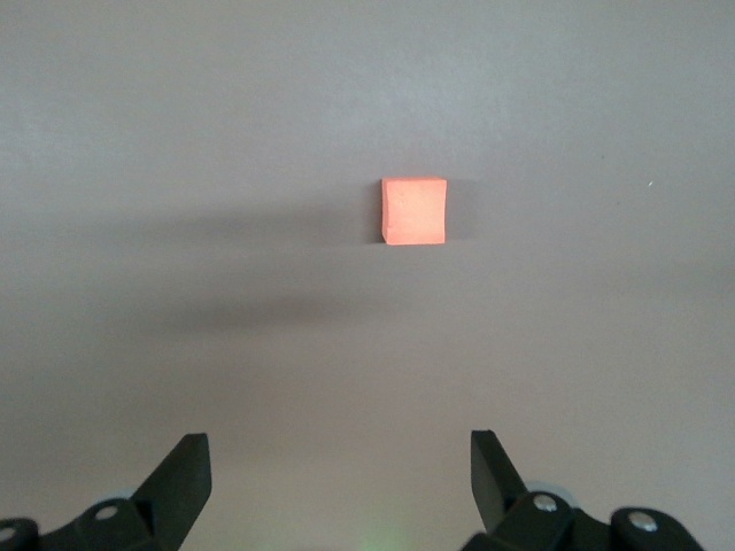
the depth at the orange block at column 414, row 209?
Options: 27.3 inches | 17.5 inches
17.5 inches
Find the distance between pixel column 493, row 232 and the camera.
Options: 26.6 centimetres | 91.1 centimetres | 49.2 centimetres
49.2 centimetres
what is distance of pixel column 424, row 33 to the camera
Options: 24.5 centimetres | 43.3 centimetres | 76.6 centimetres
43.3 centimetres
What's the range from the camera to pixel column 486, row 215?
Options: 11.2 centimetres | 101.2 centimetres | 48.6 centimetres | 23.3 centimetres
48.6 centimetres
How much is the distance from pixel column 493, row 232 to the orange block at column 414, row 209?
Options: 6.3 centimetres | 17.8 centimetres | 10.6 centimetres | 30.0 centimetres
10.6 centimetres
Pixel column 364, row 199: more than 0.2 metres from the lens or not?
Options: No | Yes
Yes
